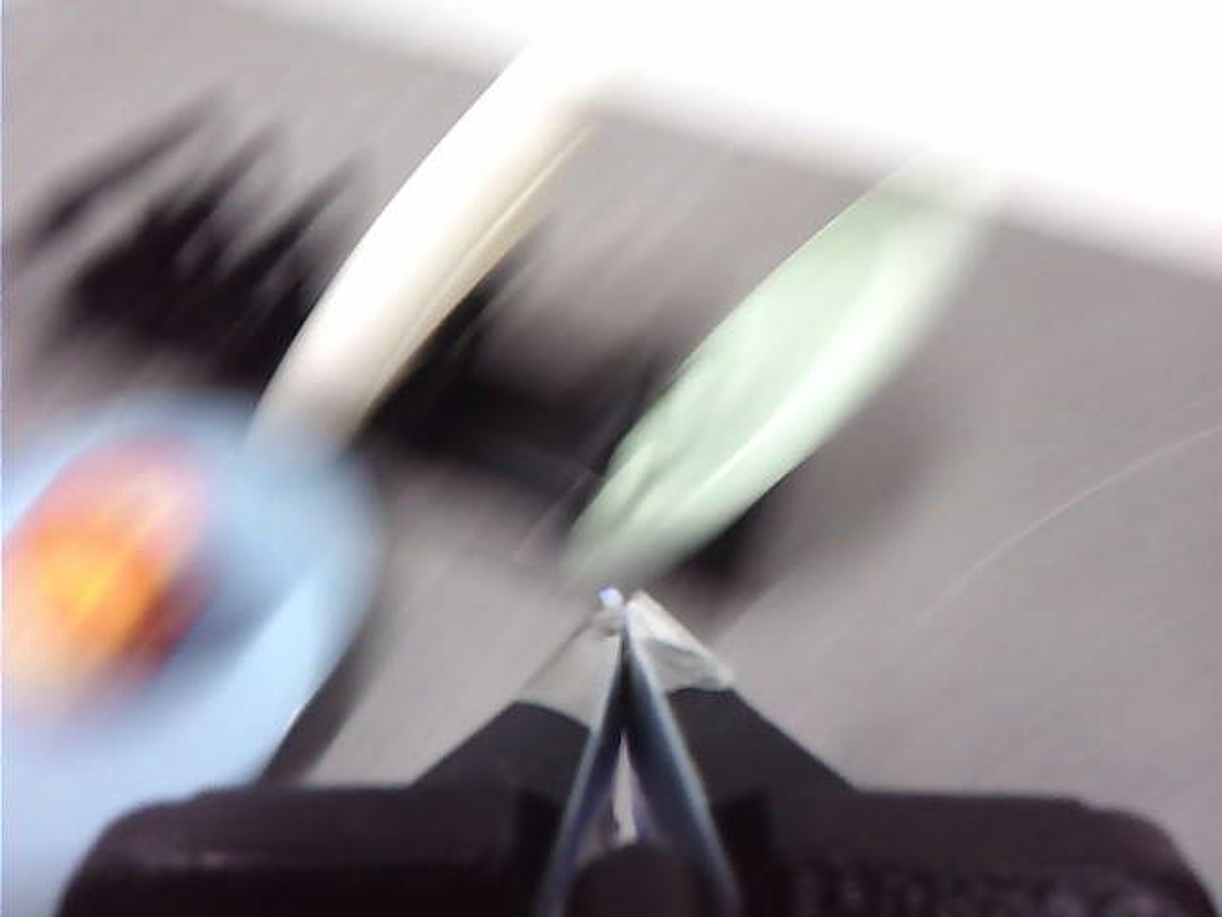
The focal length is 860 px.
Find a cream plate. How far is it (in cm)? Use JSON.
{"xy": [411, 251], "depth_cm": 31.5}
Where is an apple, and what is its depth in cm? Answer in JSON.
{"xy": [96, 554], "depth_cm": 30.7}
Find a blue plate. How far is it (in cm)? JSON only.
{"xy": [289, 554], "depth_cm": 38.5}
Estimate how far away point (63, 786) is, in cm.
31.0
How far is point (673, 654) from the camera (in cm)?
10.8
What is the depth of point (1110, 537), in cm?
46.3
